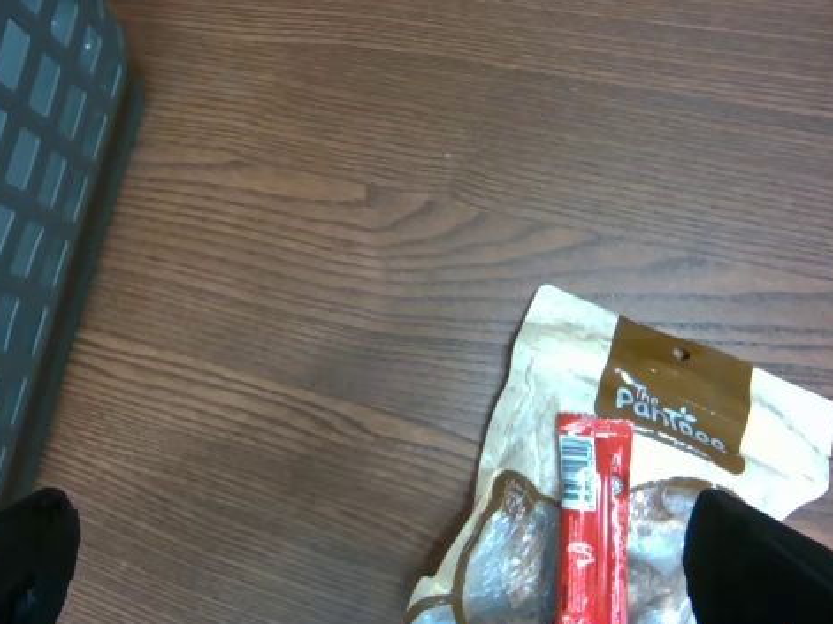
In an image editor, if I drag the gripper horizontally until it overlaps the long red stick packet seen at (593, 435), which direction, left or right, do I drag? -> right
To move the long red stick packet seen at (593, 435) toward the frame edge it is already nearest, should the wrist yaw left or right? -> left
